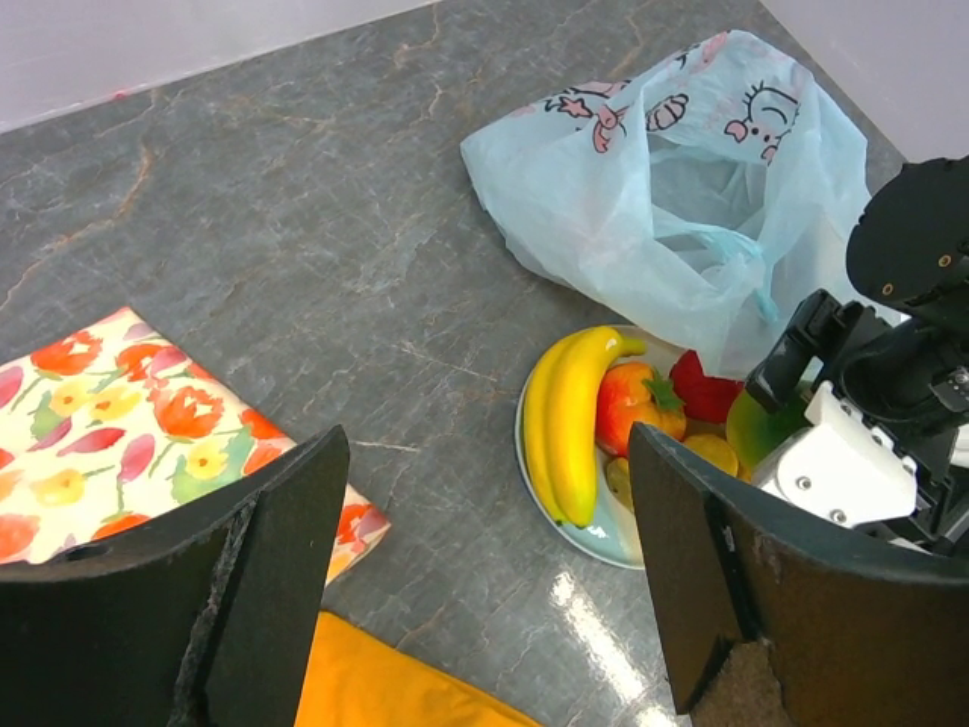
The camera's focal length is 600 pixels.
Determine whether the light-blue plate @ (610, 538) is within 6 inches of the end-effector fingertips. No.
